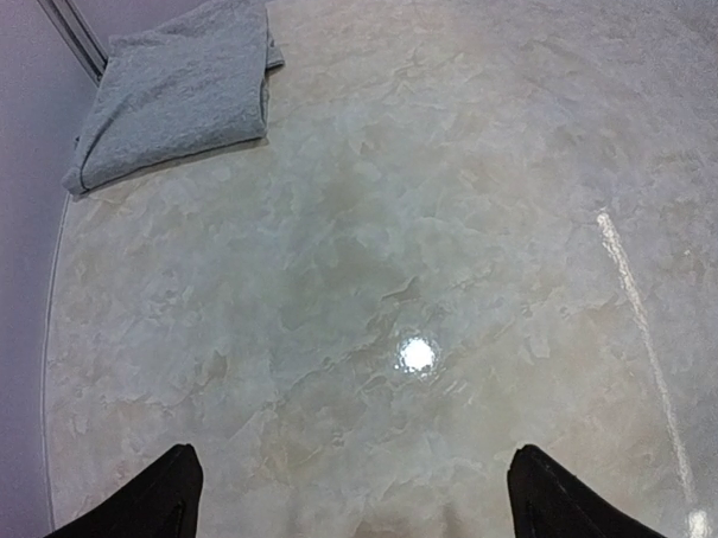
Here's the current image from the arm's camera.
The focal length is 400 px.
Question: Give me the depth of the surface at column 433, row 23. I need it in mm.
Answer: roughly 395 millimetres

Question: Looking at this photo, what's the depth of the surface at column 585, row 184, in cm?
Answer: roughly 29.2 centimetres

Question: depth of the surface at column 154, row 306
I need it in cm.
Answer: roughly 28.8 centimetres

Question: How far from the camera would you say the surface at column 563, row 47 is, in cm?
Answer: roughly 36.4 centimetres

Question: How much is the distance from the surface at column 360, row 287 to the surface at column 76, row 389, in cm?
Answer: roughly 24.8 centimetres

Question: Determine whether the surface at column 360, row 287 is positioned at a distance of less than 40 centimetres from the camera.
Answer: yes

